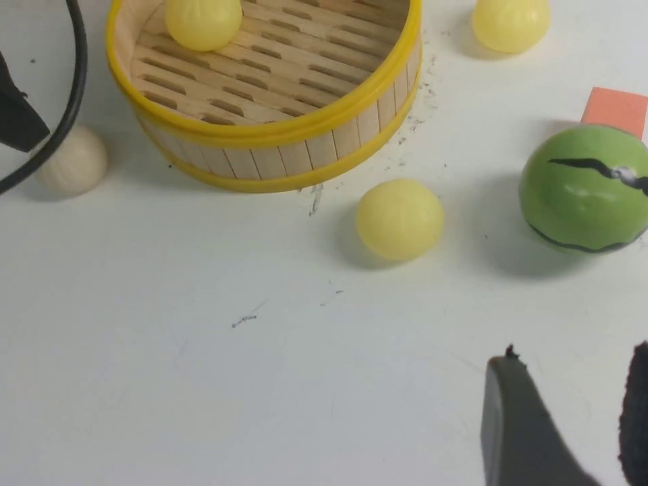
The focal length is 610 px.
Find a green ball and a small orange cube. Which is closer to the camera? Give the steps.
Green ball: pixel (591, 179), depth ≈ 32.2 cm
Small orange cube: pixel (615, 109), depth ≈ 39.1 cm
Depths: 32.2 < 39.1
Closer: green ball
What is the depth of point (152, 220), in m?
0.43
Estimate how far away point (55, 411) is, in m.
0.38
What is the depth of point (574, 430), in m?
0.33
